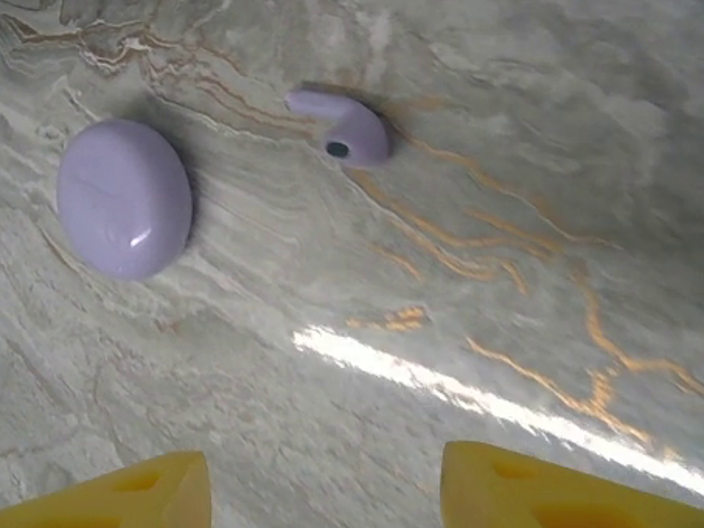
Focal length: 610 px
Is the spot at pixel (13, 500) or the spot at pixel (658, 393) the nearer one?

the spot at pixel (658, 393)

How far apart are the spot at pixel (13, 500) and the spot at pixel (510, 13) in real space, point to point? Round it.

about 11 inches

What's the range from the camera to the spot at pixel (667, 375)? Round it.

about 5 inches

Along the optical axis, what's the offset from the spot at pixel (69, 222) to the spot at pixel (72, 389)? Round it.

about 2 inches

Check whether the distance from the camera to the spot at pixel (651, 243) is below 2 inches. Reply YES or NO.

NO

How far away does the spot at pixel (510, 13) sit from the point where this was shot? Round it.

about 5 inches

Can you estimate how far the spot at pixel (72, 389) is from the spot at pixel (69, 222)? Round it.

about 3 inches

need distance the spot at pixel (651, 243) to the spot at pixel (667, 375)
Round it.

about 1 inch

